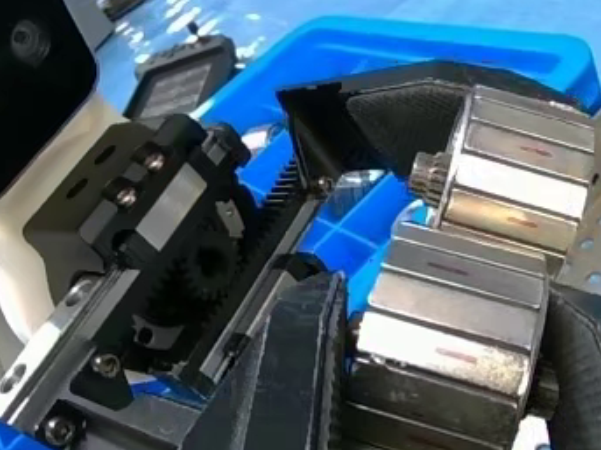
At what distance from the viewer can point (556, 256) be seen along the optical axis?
0.095 metres

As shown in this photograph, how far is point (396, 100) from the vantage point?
0.141m

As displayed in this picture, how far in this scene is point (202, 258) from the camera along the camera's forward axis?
159mm

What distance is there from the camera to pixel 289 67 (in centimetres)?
44.0

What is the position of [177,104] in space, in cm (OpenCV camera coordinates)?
(-9.4, -9.4, 54.9)

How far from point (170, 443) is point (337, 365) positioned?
0.164ft

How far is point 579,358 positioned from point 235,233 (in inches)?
3.79

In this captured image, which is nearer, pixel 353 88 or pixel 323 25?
pixel 353 88

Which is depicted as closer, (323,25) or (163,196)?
(163,196)

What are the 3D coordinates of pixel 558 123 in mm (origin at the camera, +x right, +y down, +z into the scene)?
(40, -16, 104)

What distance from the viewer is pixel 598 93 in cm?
29.1

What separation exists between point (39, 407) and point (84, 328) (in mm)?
16

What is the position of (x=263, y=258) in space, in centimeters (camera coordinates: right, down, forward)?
(-0.8, 0.8, 16.1)

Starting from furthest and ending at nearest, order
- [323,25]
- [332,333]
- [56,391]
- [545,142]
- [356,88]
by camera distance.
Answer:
[323,25] > [356,88] > [56,391] > [545,142] > [332,333]

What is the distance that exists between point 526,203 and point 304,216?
0.256 ft

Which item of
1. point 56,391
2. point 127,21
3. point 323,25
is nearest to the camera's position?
point 56,391

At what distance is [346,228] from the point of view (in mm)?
312

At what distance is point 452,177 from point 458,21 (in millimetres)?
405

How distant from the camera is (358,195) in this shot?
0.342 metres

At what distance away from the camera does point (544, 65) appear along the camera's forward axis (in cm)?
30.3

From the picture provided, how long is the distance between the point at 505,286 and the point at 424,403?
18 mm

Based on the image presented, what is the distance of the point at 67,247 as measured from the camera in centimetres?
13.9

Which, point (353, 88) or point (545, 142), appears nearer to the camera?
point (545, 142)
